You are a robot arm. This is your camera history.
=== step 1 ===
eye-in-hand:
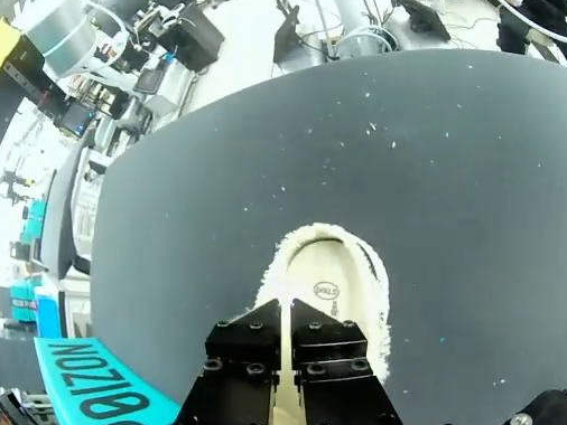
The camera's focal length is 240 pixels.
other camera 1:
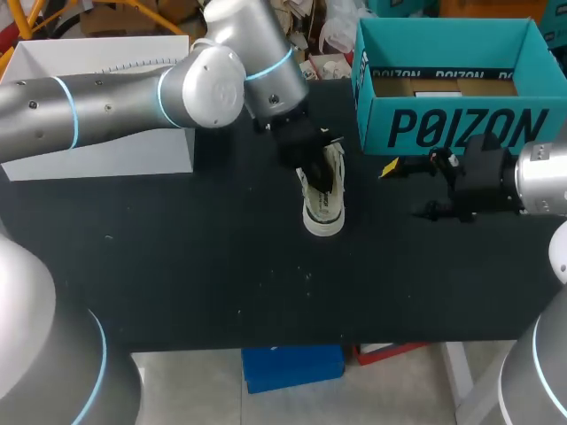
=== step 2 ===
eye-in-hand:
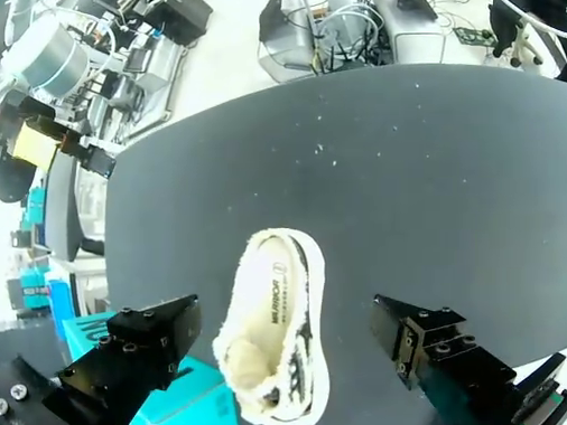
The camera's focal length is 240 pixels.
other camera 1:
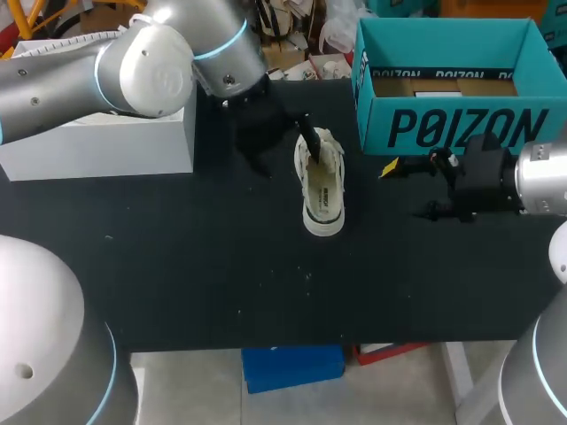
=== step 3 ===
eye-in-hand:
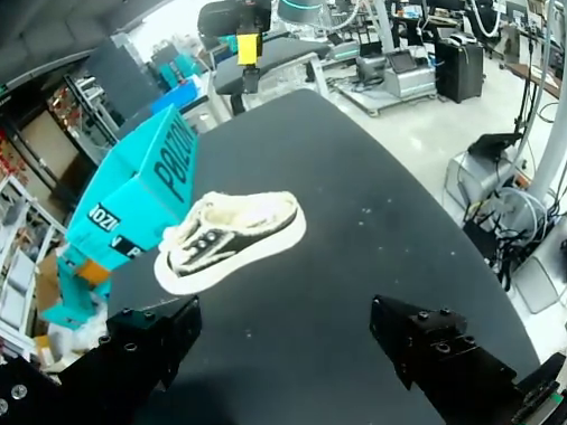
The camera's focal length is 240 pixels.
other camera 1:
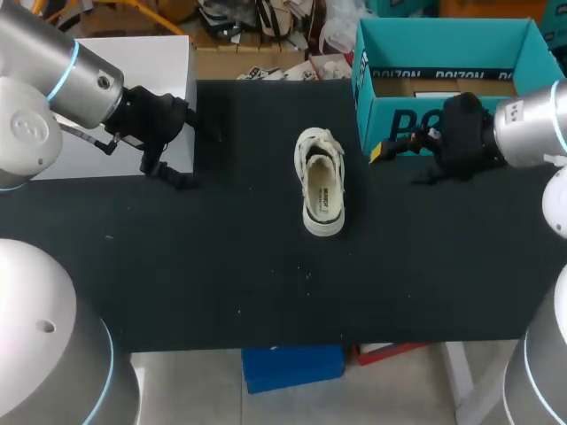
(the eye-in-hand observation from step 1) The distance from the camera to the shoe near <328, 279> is 13.2 centimetres.
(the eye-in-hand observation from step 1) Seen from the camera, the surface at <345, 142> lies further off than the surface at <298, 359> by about 11.5 centimetres.
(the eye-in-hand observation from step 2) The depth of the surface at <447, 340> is 5.8 centimetres.
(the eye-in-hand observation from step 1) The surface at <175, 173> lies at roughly 28.6 centimetres from the camera.
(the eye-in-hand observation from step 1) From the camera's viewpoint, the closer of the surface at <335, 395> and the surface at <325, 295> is the surface at <335, 395>.
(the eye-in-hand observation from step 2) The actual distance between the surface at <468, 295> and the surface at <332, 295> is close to 14.9 centimetres.
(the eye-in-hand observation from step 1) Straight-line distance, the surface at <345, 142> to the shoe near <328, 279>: 11.7 centimetres.
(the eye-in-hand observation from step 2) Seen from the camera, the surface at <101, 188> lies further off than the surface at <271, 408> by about 180.9 centimetres.
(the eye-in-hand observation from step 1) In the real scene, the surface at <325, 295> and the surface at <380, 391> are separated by 8.0 centimetres, point to point.
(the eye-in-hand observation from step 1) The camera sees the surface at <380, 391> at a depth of 5.4 centimetres.
